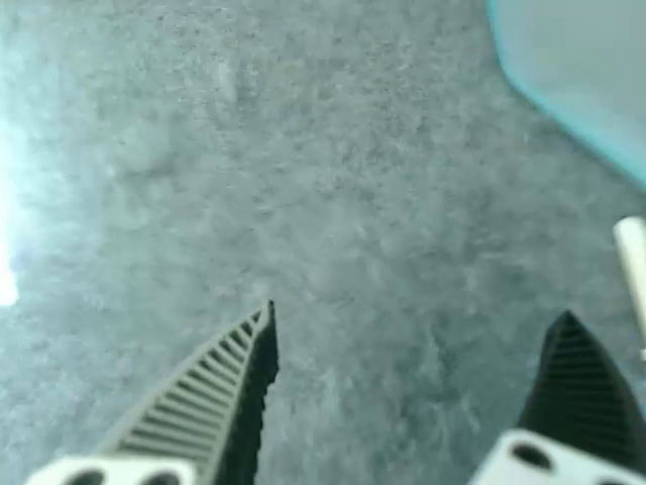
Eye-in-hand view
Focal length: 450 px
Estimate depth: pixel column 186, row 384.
9.4 centimeters.
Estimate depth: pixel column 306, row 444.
19.6 centimeters.
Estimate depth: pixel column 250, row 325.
11.4 centimeters.
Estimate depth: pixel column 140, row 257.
23.6 centimeters.
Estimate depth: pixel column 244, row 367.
9.8 centimeters.
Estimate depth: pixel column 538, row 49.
27.3 centimeters.
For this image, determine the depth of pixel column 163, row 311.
22.3 centimeters.
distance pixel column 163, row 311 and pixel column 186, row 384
13.8 centimeters.
